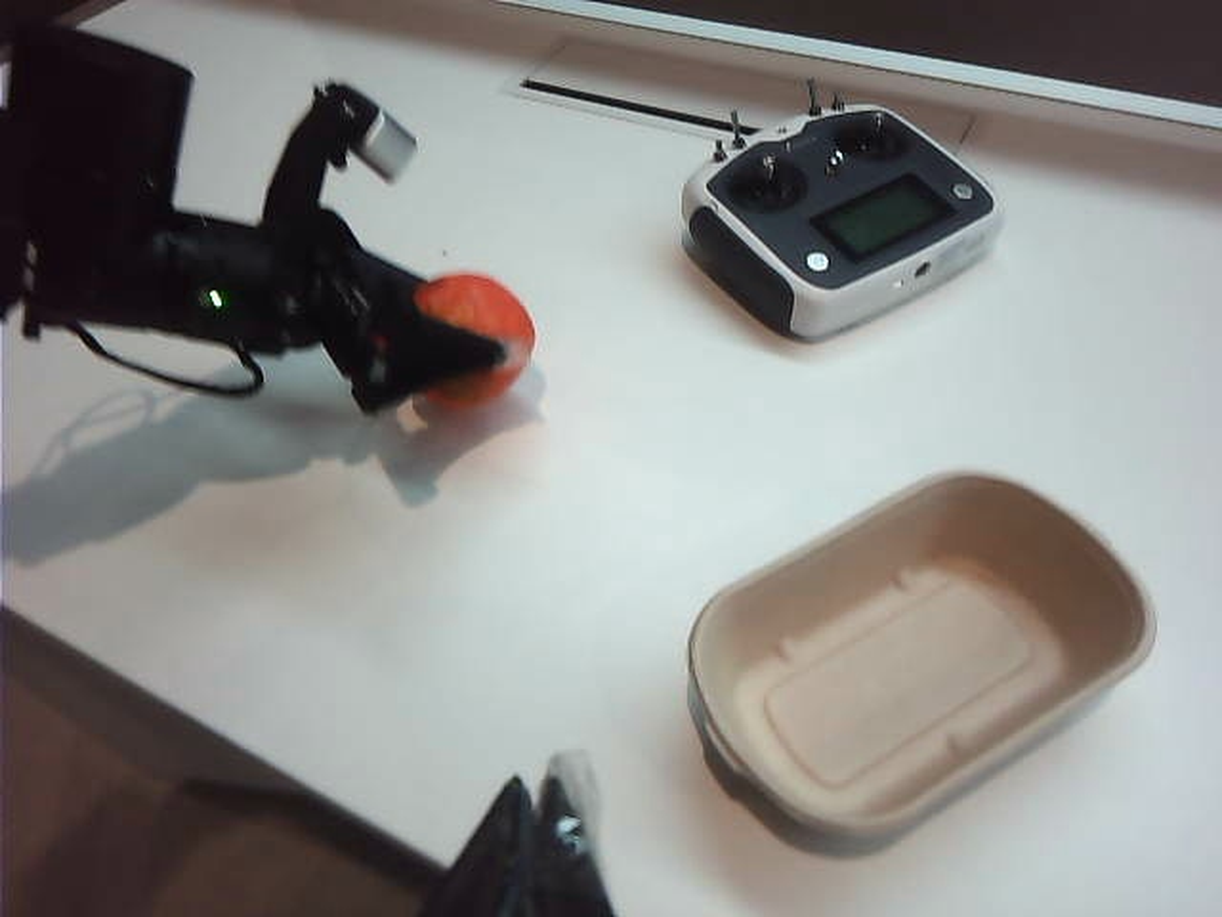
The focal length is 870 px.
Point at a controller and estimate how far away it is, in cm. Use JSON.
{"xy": [829, 218], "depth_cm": 53.4}
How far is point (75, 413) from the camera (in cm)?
53.1
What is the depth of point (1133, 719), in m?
0.37
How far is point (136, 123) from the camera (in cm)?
32.9
